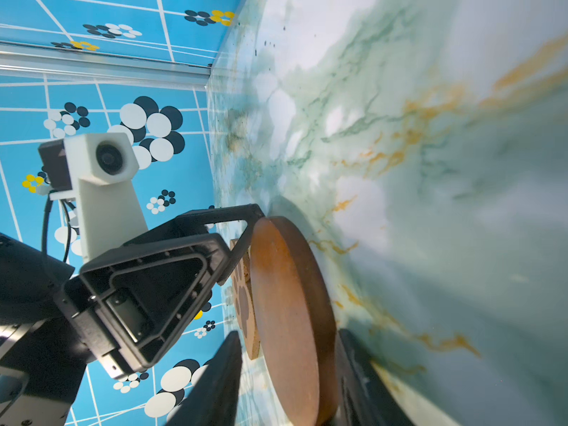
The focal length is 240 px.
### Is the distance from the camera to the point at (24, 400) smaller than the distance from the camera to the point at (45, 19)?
Yes.

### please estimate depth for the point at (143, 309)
Approximately 14.1 cm.

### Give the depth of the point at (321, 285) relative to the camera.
Approximately 10.7 cm.

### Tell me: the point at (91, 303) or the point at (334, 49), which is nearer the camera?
The point at (334, 49).

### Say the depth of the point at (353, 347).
Approximately 8.3 cm.

